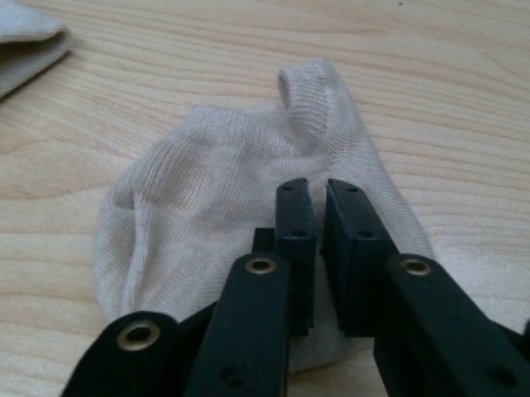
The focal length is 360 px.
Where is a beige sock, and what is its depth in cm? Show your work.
Position in the image: (189, 202)
Opposite edges: (97, 229), (376, 157)
Span in pixels = √((376 - 97)² + (229 - 157)²) = 288 px
Real span ≈ 8.3 cm
Distance from the camera = focal length × real span / span in pixels = 360 × 8.3 / 288 = 10.4 cm
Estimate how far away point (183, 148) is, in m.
0.108
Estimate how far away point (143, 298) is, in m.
0.088
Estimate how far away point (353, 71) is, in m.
0.149
